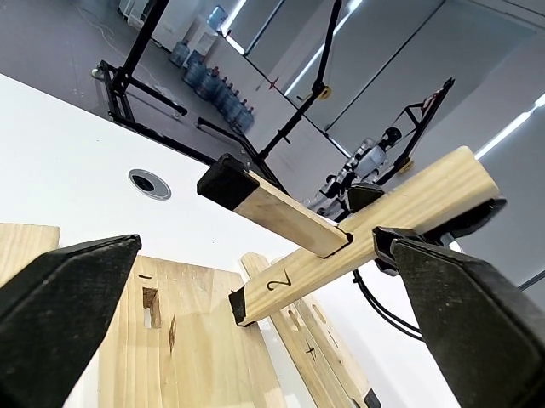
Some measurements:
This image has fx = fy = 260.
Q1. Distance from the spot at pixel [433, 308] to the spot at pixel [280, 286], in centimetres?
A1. 17.6

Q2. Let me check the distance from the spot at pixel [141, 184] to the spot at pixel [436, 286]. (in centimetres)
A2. 35.7

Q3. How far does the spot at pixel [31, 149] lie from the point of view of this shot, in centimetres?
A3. 26.2

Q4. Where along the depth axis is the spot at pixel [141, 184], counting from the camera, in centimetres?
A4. 34.5

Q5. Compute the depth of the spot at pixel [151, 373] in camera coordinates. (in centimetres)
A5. 17.0

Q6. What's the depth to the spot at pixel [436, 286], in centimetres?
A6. 7.2

